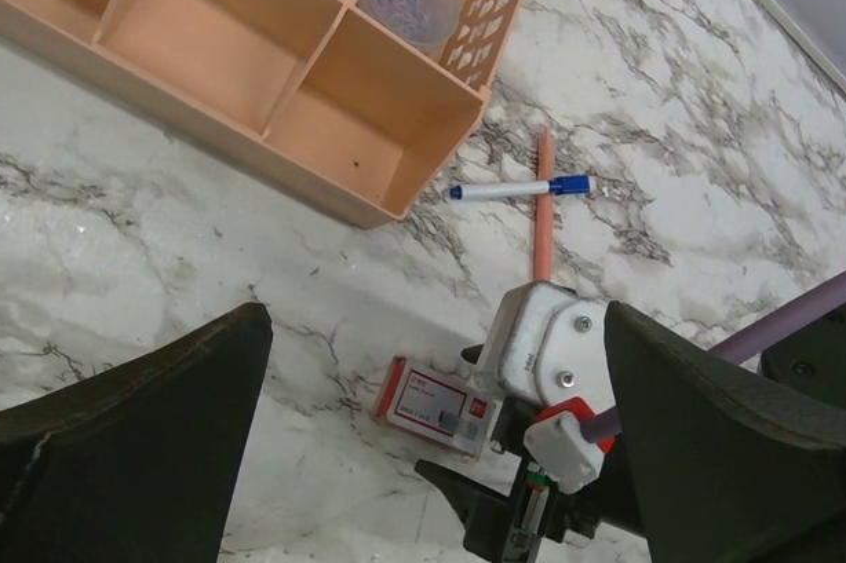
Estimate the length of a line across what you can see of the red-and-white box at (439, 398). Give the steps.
Physical size ≈ 3.8 cm
Edges: (424, 438), (448, 376)
Size in pixels = sqrt((448 - 424)^2 + (438 - 376)^2) = 66 px
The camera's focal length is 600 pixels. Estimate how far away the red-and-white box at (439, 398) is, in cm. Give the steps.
Distance = focal length * physical size / size in pixels = 600 * 3.8 / 66 = 34.5 cm
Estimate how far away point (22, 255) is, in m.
0.265
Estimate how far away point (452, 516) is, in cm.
36.2
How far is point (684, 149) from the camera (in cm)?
52.9
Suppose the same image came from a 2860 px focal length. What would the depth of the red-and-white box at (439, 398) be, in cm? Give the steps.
Distance = focal length * physical size / size in pixels = 2860 * 3.8 / 66 = 164.7 cm
